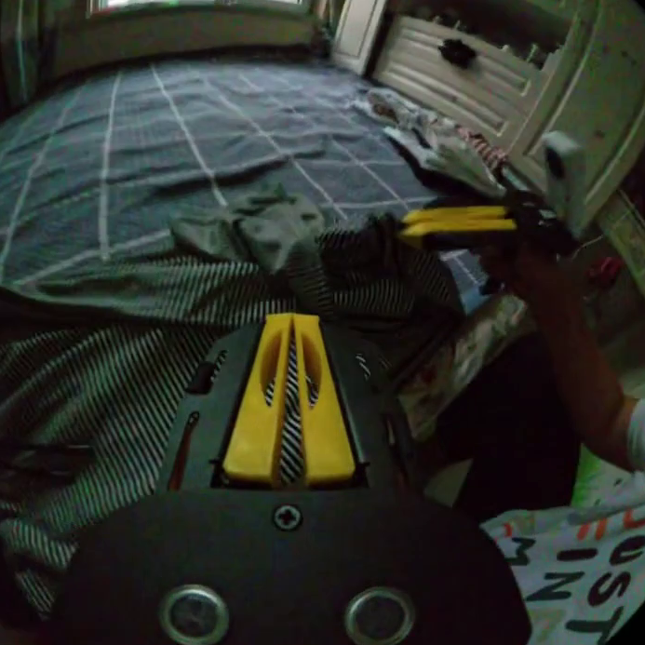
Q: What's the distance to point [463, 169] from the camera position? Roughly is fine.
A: 96 centimetres
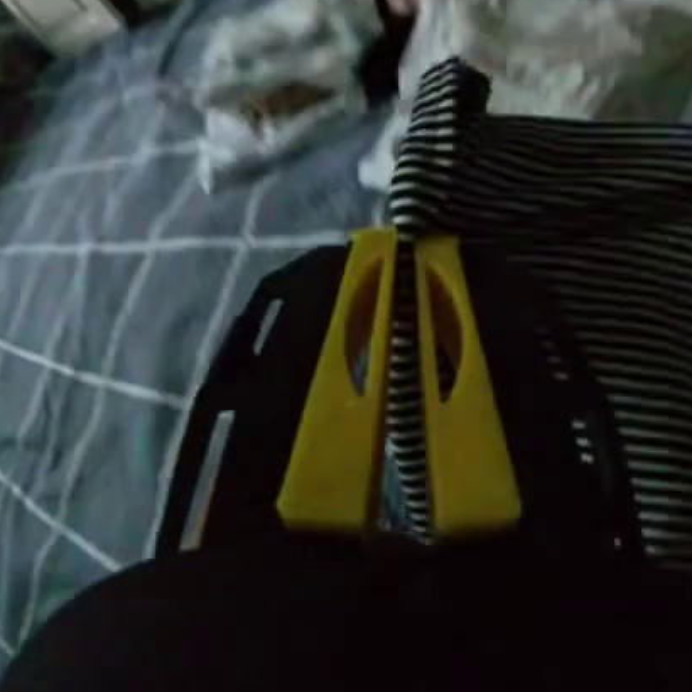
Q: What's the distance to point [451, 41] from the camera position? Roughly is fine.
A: 53 centimetres
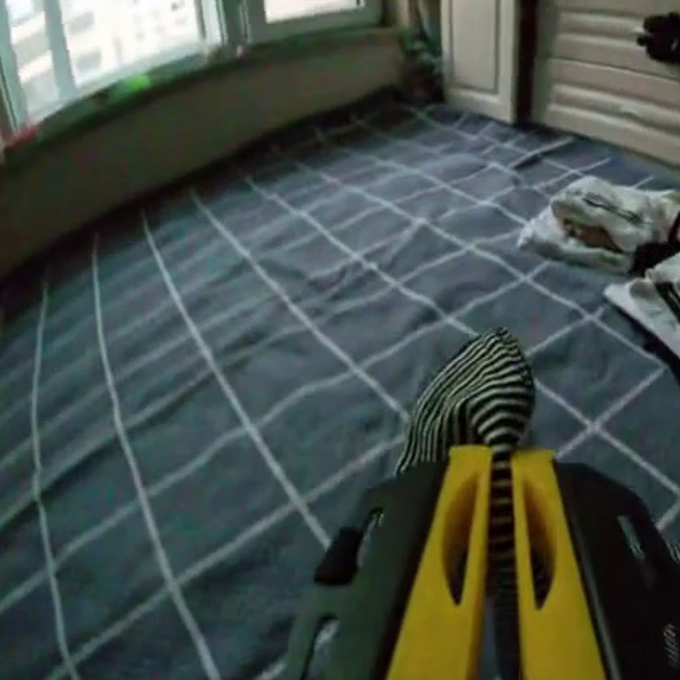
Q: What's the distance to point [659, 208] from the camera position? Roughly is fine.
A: 123 centimetres
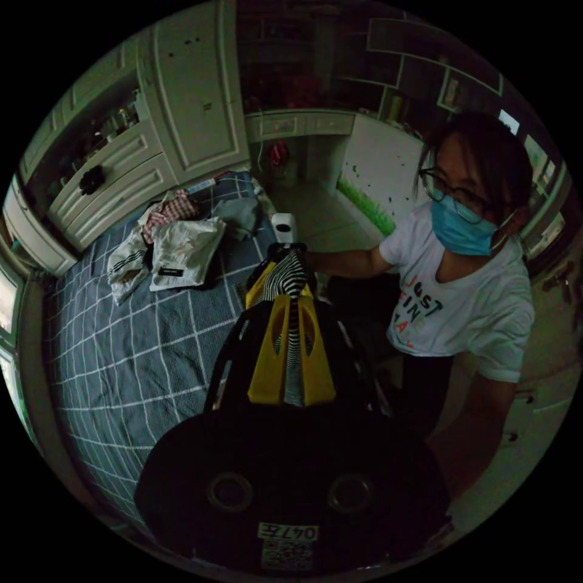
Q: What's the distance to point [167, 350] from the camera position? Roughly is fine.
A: 77 centimetres
